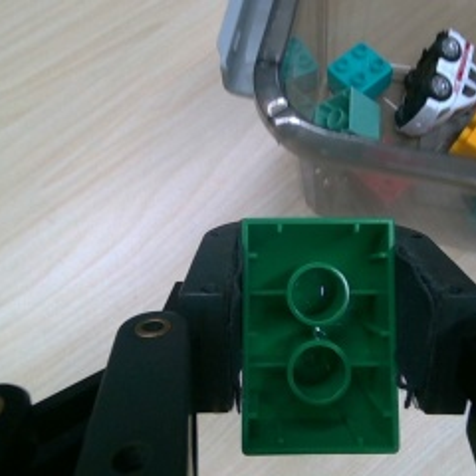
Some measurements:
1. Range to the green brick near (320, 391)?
Looks like 3.5in.
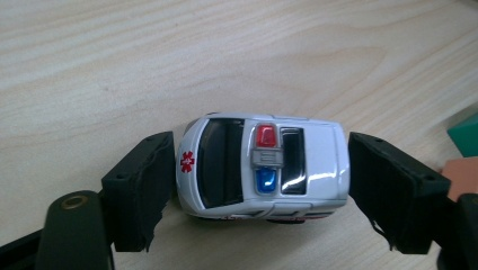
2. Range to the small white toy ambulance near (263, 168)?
Looks like 2.8in.
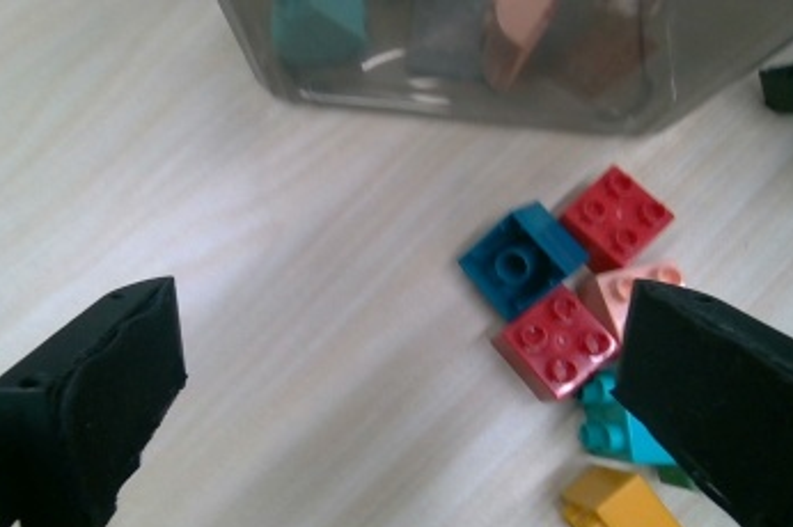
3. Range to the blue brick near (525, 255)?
Looks like 7.3in.
